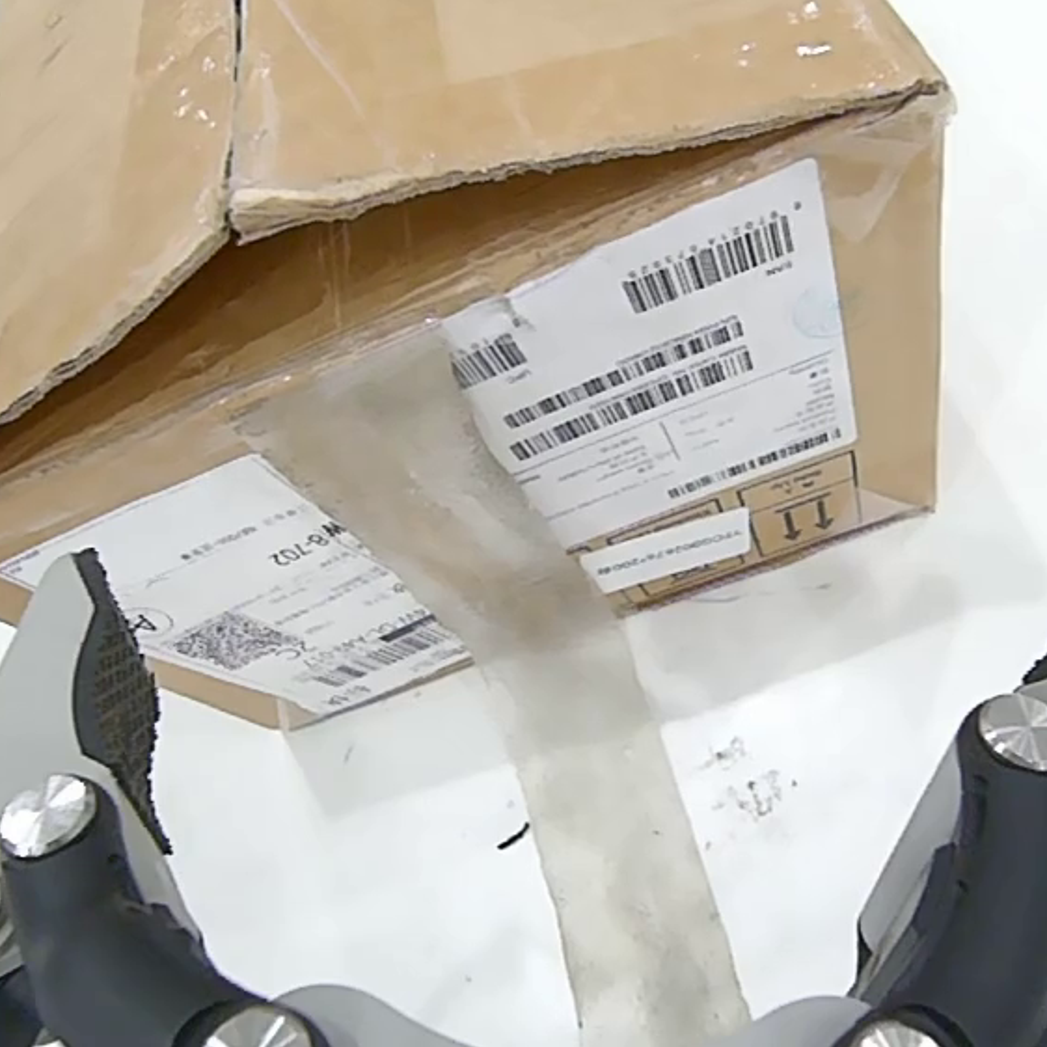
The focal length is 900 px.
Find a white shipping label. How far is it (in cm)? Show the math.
Position in the image: (723, 537)
Edge pixels: (589, 574), (750, 528)
Span in pixels = sqrt((750 - 589)**2 + (574 - 528)**2) = 167 px
Physical span ~ 4.8 cm
Depth = focal length * physical span / span in pixels = 900 * 4.8 / 167 = 25.9 cm
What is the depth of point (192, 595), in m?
0.222
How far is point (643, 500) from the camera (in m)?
0.230
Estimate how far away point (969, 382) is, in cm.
28.8
